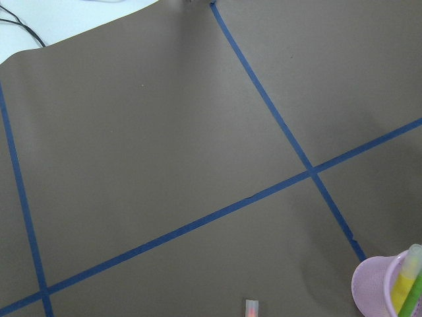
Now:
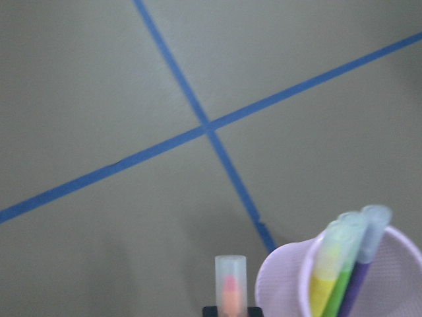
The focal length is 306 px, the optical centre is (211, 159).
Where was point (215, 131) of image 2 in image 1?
[317, 174]
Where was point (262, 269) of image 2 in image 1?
[355, 272]
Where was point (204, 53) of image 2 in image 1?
[306, 115]
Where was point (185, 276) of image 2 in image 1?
[303, 273]
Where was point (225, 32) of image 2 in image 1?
[321, 97]
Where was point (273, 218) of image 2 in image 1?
[362, 237]
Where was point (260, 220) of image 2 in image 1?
[353, 238]
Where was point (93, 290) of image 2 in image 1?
[246, 278]
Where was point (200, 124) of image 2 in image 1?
[306, 169]
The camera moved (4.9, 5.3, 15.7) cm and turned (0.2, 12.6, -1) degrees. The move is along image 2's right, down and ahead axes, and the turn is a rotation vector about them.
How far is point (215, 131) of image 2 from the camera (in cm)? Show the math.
In image 1: (317, 174)
Lens distortion: small
Corrected for the turn = (317, 174) rotated by (-0.2, -12.6, 1) degrees = (246, 176)
Disparity in y = 176 − 131 = 45 px
Pixels from centre = 176 − 159 = 17 px
Depth = (focal length × move down − pixels from centre × move ahead) / disparity = (306 × 5.3 − 17 × 15.7) / 45 = (1621.8 − 266.9) / 45 = 1354.9 / 45 = 30.1 cm
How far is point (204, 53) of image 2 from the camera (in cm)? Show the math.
In image 1: (306, 115)
Lens distortion: small
Corrected for the turn = (306, 115) rotated by (-0.2, -12.6, 1) degrees = (237, 119)
Disparity in y = 119 − 53 = 66 px
Pixels from centre = 119 − 159 = -40 px
Depth = (focal length × move down − pixels from centre × move ahead) / disparity = (306 × 5.3 − (-40) × 15.7) / 66 = (1621.8 − (-628)) / 66 = 2249.8 / 66 = 34.1 cm
